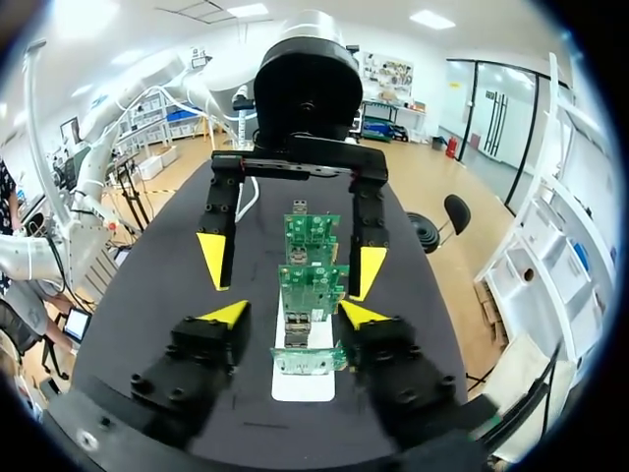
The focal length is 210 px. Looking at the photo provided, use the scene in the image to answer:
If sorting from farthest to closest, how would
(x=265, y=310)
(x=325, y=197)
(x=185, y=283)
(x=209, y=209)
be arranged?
(x=325, y=197) > (x=185, y=283) > (x=265, y=310) > (x=209, y=209)

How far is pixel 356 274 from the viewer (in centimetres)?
13.4

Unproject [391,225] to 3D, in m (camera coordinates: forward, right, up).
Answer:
(0.453, 0.206, 0.011)

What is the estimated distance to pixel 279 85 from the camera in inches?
3.80

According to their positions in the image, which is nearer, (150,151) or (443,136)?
(150,151)

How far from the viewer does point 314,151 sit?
145mm

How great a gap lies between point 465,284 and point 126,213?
3.408m

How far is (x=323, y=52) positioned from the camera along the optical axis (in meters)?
0.078

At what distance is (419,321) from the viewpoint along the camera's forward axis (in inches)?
10.66

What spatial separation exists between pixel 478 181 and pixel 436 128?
1843 mm

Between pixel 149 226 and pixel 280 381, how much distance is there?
490mm

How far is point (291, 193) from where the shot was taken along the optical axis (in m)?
0.553

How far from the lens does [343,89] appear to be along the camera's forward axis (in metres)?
0.098

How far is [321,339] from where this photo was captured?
0.257 metres

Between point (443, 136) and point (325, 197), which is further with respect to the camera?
point (443, 136)

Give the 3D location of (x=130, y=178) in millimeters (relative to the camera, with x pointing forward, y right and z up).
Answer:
(1142, -1313, 394)

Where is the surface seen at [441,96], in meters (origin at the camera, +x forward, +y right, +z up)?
(3.076, 3.042, 2.922)

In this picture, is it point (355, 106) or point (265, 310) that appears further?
point (265, 310)

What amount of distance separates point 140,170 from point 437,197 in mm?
4062

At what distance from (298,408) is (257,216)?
39.6 cm

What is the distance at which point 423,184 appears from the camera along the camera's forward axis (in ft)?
7.351

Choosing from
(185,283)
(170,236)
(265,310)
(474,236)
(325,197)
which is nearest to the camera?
(265,310)

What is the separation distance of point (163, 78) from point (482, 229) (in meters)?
2.651
